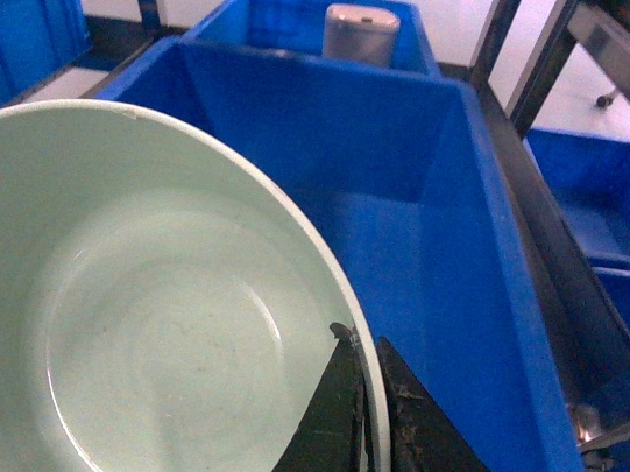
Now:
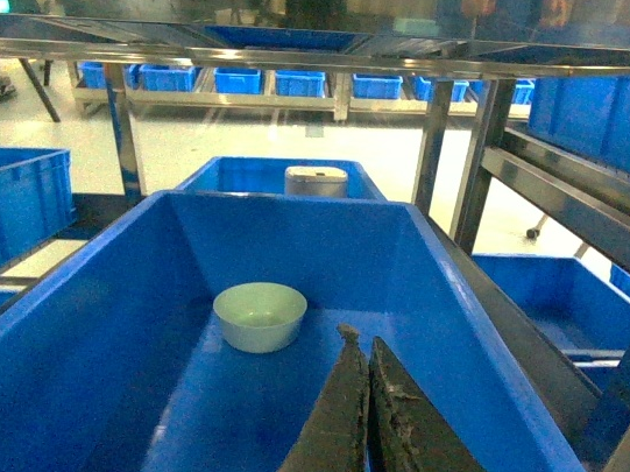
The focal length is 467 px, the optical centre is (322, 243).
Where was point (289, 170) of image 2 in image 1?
[331, 10]
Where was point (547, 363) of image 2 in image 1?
[583, 291]
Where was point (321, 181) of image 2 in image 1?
[367, 29]
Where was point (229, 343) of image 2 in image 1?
hidden
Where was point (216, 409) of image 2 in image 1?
hidden
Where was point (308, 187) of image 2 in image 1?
[350, 35]
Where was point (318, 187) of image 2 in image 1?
[362, 37]
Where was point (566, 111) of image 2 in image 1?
out of view
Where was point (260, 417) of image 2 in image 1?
hidden
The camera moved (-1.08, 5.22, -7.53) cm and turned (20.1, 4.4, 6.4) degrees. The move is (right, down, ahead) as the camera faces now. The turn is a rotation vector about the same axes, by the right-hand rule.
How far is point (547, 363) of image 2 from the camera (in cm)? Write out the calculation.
In image 1: (583, 291)
Lens distortion: small
With the camera's turn undone = (583, 291) rotated by (-20.1, -4.4, -6.4) degrees = (572, 433)
Disparity in y = 433 - 363 = 70 px
Pixels from centre = 433 - 243 = 190 px
Depth = (focal length * move down - pixels from centre * move ahead) / disparity = (467 * 5.22 - 190 * (-7.53)) / 70 = (2437.74 - (-1430.7)) / 70 = 3868.44 / 70 = 55.3 cm
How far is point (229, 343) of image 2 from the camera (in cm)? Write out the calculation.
In image 1: hidden, so can't triangulate
Estimated depth ~ 57.7 cm
